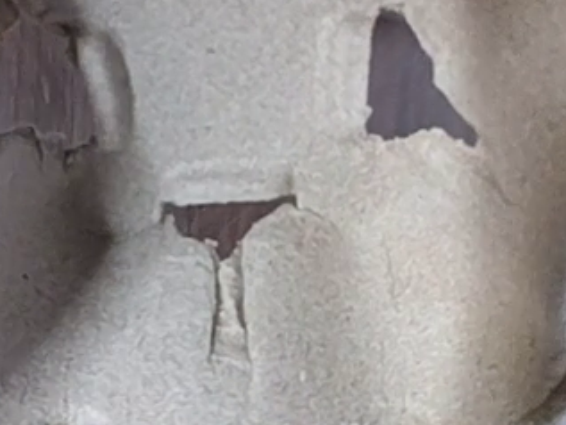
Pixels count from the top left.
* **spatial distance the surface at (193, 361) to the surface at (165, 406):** 0.8 centimeters.
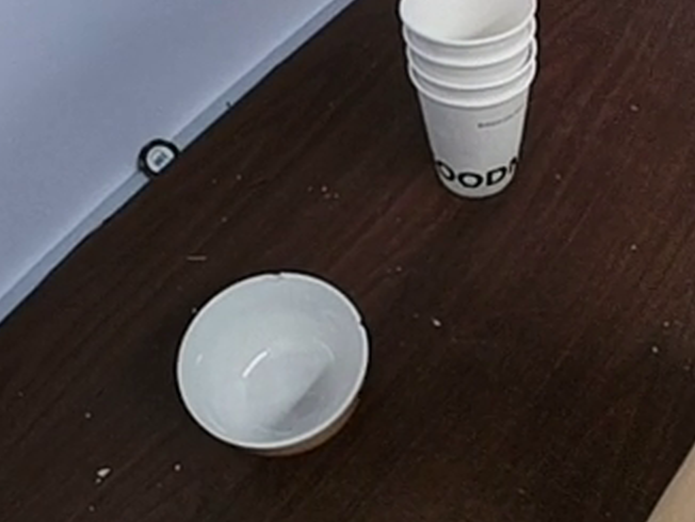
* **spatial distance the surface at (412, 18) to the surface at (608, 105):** 23.3 centimeters.
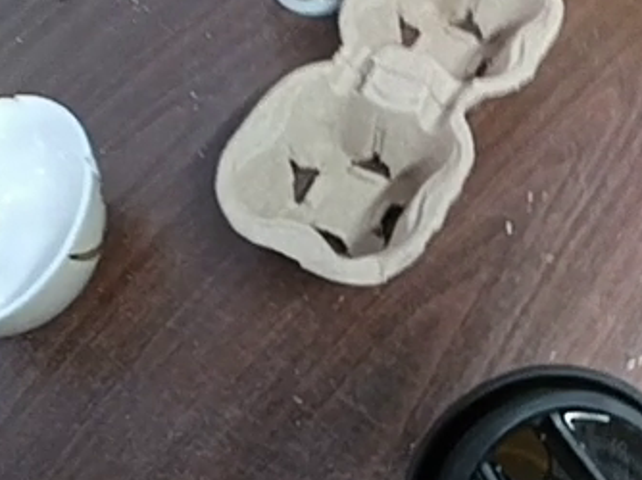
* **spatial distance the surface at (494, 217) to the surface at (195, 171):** 15.8 centimeters.
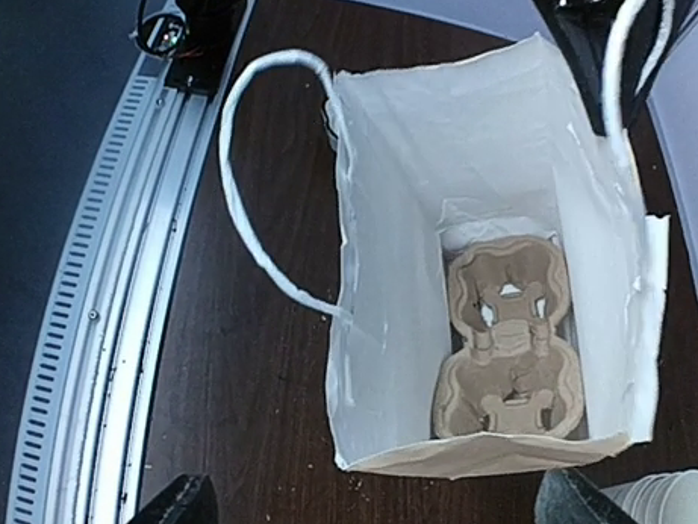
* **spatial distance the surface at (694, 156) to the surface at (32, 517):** 101.2 centimeters.
